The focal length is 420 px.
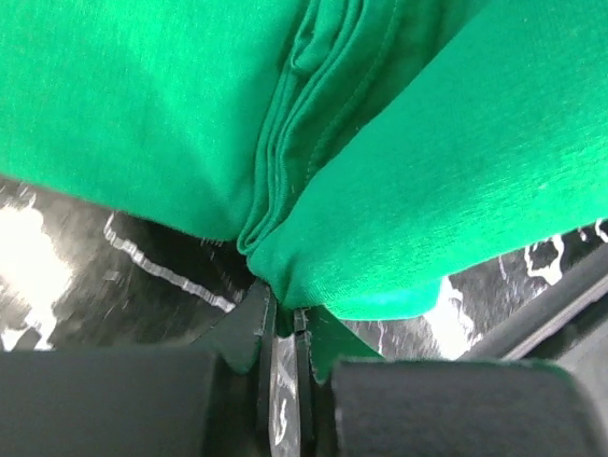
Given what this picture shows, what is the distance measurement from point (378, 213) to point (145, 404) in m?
0.071

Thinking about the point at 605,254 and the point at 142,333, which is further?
the point at 605,254

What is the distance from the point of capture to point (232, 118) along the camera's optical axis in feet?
0.413

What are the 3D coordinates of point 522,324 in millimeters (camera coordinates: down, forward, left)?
(49, 213, -110)

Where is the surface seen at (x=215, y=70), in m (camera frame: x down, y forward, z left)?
(-0.046, 0.122, 0.026)

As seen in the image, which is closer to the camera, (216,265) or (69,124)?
(69,124)

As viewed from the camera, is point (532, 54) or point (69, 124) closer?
point (532, 54)

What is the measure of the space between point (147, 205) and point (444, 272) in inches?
3.36

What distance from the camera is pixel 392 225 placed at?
0.094 meters

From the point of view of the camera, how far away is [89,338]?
0.134 m

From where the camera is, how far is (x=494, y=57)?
0.270 ft

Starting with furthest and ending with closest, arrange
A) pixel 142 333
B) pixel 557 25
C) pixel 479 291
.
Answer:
pixel 479 291 > pixel 142 333 > pixel 557 25

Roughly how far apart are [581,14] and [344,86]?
62mm

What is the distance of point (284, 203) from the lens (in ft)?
0.412

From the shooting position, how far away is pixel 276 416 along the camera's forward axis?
0.167m

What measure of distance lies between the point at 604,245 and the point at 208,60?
21.9 cm

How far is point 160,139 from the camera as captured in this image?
0.120 meters

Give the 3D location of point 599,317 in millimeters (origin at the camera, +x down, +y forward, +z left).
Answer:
(49, 233, -164)

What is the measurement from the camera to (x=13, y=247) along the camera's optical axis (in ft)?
0.397

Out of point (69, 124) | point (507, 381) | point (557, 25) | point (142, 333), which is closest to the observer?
point (507, 381)

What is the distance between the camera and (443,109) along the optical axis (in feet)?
0.289

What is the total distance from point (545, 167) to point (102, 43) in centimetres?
11.1

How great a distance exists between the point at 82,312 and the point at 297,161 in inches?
3.30
